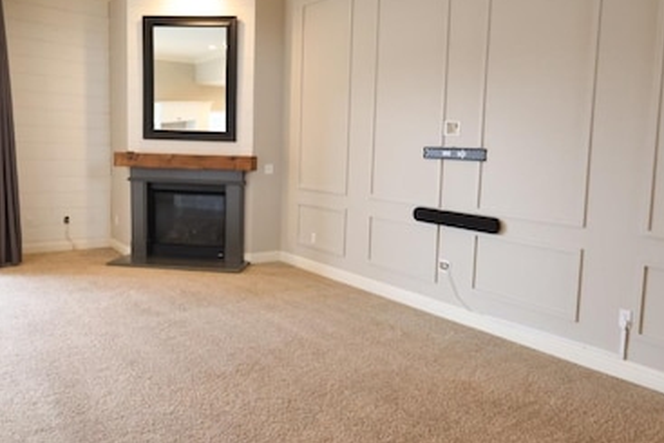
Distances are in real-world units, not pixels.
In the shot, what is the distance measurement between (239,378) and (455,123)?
2.47 m

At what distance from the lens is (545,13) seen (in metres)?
3.39

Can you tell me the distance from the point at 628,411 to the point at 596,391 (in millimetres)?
230

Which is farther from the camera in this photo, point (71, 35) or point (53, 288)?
point (71, 35)

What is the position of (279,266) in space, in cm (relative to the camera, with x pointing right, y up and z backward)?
(-58, -49, -573)

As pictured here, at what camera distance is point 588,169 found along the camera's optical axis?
10.6 ft

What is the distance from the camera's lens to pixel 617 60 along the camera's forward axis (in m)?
3.06

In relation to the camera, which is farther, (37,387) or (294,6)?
(294,6)

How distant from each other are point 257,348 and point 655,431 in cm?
227

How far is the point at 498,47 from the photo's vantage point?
3687mm

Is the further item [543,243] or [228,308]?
[228,308]

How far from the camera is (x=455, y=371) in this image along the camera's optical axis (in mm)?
3202

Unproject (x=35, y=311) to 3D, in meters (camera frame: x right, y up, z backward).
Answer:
(-2.30, -0.69, -4.04)

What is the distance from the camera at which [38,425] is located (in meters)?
2.46

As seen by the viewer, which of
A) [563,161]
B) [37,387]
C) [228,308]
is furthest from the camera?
[228,308]

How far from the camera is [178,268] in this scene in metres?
5.52

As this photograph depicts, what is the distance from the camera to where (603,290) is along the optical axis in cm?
322

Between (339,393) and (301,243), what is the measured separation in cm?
296

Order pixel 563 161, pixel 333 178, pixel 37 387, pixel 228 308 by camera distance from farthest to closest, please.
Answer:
pixel 333 178
pixel 228 308
pixel 563 161
pixel 37 387

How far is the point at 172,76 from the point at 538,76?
150 inches

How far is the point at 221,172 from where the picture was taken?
5.54 meters

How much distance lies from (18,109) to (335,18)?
3.65 metres

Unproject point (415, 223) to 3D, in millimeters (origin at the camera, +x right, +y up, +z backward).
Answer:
(720, -6, -4460)
